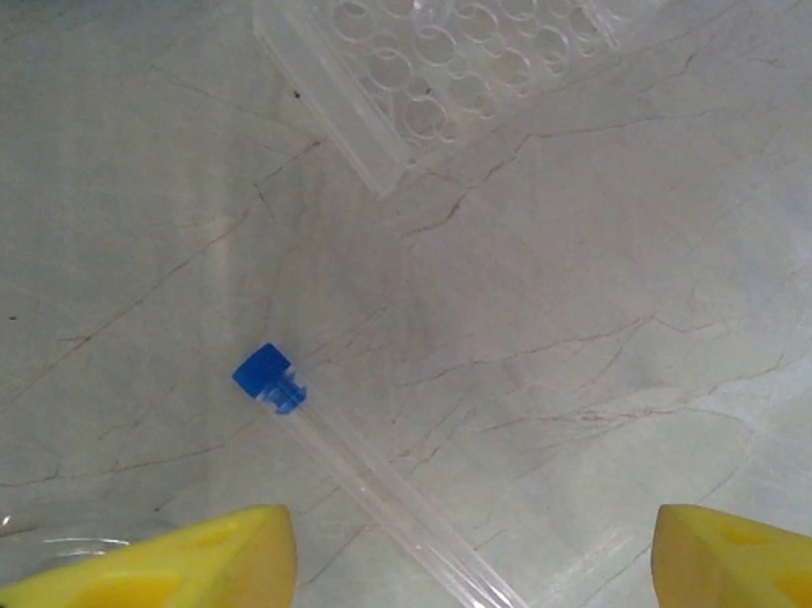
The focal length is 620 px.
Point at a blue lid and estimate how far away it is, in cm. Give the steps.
Location: (265, 374)
Edges: (248, 357), (297, 406)
Apparent size = √((297 − 248)² + (406 − 357)²) = 69 px
Actual size ≈ 2.1 cm
Depth = focal length × actual size ÷ apparent size = 620 × 2.1 ÷ 69 = 18.9 cm
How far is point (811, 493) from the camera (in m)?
0.251
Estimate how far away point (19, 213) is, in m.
0.183
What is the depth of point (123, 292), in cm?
18.8
